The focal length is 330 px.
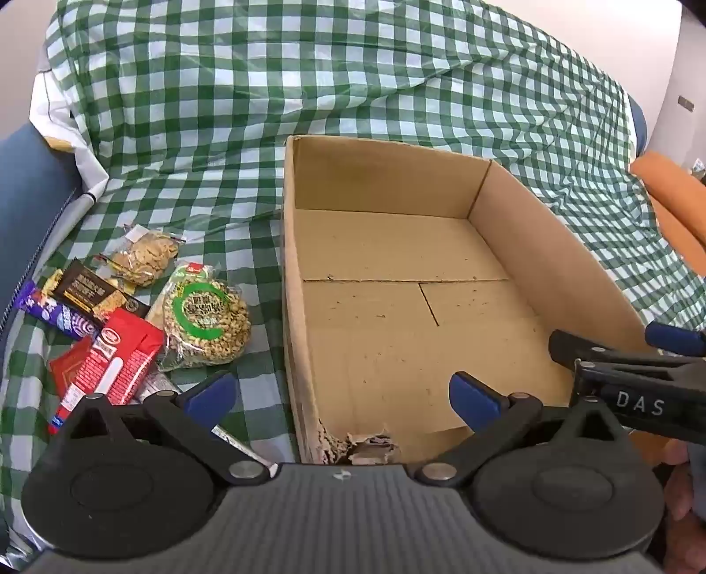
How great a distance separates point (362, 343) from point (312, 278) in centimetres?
8.7

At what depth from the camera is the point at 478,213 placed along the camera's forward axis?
1.458 ft

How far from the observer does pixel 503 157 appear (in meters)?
0.622

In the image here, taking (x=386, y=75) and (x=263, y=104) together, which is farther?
(x=386, y=75)

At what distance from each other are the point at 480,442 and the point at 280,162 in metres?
0.564

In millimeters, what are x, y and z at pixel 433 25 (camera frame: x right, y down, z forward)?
(185, -564, 495)

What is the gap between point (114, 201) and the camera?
401mm

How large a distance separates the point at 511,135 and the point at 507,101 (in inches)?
3.90

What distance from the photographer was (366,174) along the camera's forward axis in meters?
0.388

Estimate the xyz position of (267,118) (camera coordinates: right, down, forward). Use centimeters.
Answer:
(-13.5, -30.7, 50.3)

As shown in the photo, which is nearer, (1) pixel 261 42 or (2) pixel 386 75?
(1) pixel 261 42

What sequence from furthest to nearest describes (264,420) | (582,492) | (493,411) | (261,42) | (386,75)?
(386,75), (261,42), (264,420), (493,411), (582,492)

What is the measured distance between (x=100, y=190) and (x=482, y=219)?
0.560 metres

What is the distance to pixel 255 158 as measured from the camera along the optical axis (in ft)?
1.755

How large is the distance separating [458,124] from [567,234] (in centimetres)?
44.3

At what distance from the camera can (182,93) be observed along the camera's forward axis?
1.389ft

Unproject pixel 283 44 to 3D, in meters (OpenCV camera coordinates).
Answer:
(-0.110, -0.447, 0.454)

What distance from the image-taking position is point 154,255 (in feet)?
1.066

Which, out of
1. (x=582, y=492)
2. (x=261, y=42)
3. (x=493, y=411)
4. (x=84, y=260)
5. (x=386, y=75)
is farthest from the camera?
(x=386, y=75)

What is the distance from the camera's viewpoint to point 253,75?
1.509ft

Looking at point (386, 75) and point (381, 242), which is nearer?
point (381, 242)

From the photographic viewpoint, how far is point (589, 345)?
0.129 m

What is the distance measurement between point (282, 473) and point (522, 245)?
394mm
